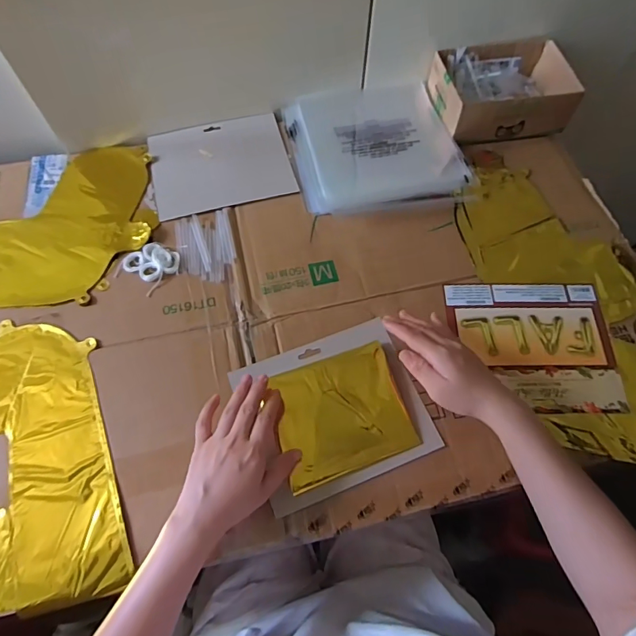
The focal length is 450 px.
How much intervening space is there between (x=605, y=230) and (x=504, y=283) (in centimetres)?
17.4

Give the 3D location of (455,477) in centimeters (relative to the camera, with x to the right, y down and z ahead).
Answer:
(14.8, 17.1, 48.7)

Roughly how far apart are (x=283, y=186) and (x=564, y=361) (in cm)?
42.9

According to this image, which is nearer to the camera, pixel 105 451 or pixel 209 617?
pixel 105 451

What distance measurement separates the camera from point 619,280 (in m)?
0.588

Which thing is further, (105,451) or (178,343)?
(178,343)

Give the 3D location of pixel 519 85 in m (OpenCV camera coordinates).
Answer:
(0.316, -0.364, 0.708)

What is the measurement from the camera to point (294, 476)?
0.476 metres

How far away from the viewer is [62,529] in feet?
1.485

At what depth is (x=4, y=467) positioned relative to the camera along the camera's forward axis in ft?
1.579

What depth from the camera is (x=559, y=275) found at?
0.593 metres

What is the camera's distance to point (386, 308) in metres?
0.558

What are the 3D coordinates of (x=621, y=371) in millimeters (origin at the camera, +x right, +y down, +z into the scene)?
(361, 63, 538)

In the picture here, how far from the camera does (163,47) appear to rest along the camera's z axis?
2.011 ft

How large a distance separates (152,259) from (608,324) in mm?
580

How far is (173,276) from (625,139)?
1182 mm

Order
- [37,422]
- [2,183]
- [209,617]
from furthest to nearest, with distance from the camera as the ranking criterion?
[2,183] → [209,617] → [37,422]

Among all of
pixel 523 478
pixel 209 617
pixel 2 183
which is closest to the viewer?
pixel 523 478

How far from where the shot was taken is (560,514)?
16.65 inches

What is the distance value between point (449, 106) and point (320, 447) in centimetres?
51.2

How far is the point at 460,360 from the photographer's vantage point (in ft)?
1.474

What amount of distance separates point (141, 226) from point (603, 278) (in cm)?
61.0

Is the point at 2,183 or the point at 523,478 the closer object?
the point at 523,478
